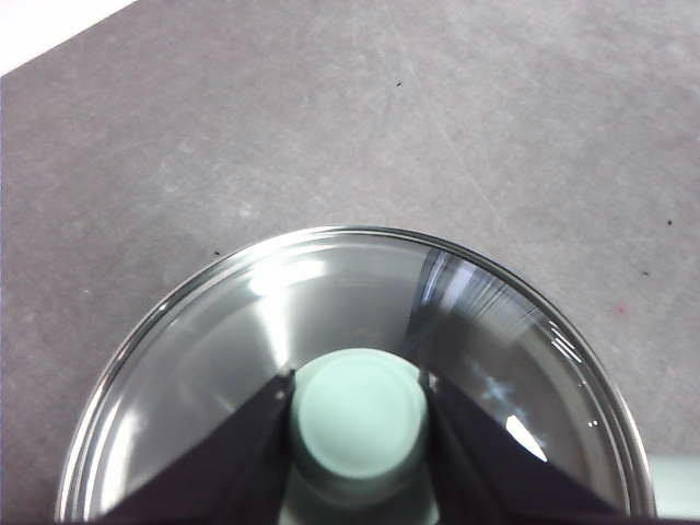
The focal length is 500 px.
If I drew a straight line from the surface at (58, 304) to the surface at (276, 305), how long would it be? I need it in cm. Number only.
23.4
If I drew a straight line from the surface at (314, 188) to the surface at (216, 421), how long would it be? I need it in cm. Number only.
25.3
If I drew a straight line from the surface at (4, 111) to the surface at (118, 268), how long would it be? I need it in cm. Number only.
21.1
